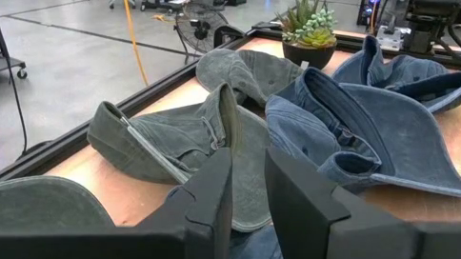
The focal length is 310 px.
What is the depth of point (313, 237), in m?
0.065
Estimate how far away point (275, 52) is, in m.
0.707
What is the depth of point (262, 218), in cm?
28.7
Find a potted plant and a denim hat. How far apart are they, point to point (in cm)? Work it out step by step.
Potted plant: pixel (307, 23), depth ≈ 58.3 cm
Denim hat: pixel (410, 76), depth ≈ 48.2 cm
Difference across the image ≈ 17.3 cm
Depth difference = 58.3 - 48.2 = 10.1 cm
Distance = sqrt(difference across the image^2 + depth difference^2) = sqrt(17.3^2 + 10.1^2) = 20.0 cm
